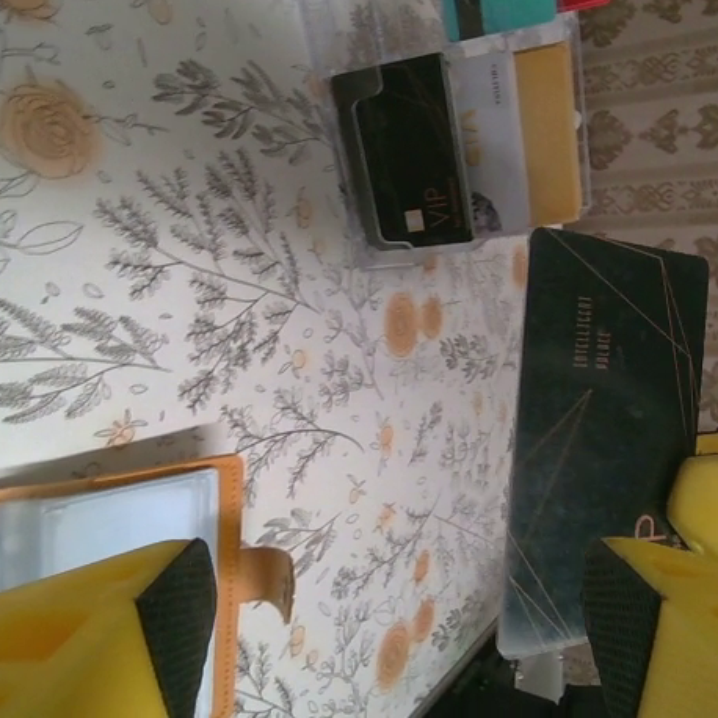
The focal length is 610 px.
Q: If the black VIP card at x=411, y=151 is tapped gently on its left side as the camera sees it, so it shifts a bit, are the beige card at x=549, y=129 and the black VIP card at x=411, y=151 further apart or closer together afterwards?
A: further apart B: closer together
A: B
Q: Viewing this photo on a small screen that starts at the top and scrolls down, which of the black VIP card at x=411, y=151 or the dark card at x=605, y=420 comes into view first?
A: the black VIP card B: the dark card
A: A
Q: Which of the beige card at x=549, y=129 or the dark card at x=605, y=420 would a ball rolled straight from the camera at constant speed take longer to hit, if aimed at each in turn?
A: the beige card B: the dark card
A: A
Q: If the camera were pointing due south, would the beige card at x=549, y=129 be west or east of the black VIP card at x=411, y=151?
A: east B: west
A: B
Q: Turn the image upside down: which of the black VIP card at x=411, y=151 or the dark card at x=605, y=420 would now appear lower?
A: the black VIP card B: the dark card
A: A
